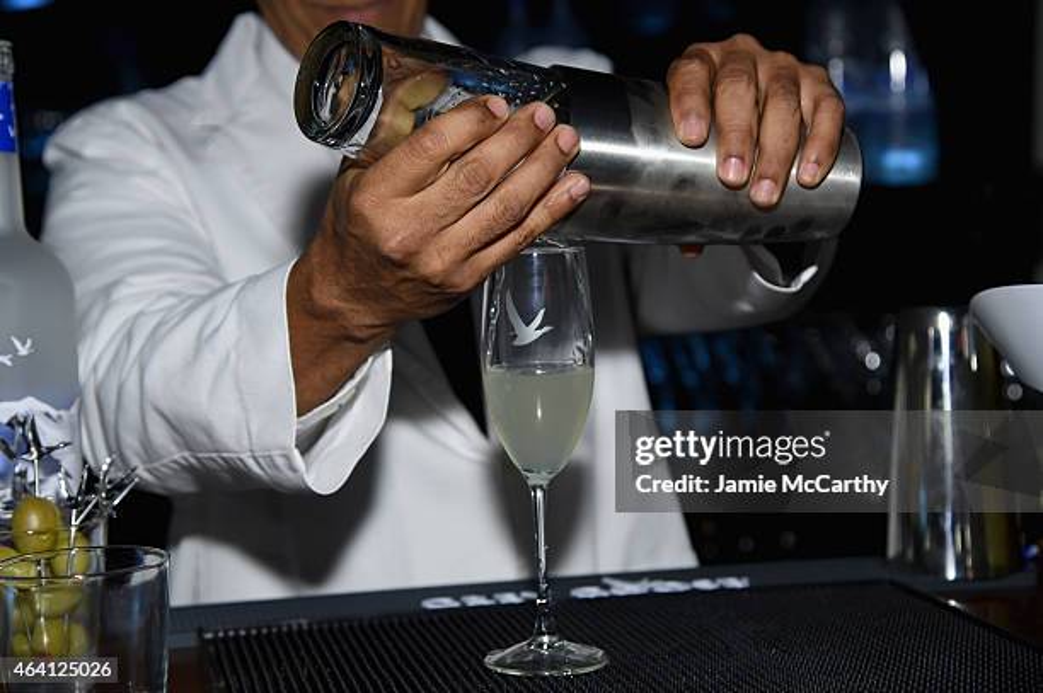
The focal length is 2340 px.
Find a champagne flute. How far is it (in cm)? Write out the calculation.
Pixel: (541, 411)
Opposite edges: (537, 244), (544, 673)
Size in the image = √((544 − 537)² + (673 − 244)²) = 429 px
Actual size ≈ 21.9 cm
Distance from the camera = focal length × actual size ÷ size in the image = 2340 × 21.9 ÷ 429 = 119.5 cm
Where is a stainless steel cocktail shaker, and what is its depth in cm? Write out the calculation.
Pixel: (607, 125)
Opposite edges: (305, 63), (842, 222)
Size in the image = √((842 − 305)² + (222 − 63)²) = 560 px
Actual size ≈ 28.5 cm
Distance from the camera = focal length × actual size ÷ size in the image = 2340 × 28.5 ÷ 560 = 119.1 cm
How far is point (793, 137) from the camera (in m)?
1.261
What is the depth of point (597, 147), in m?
1.188
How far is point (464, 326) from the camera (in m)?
1.691
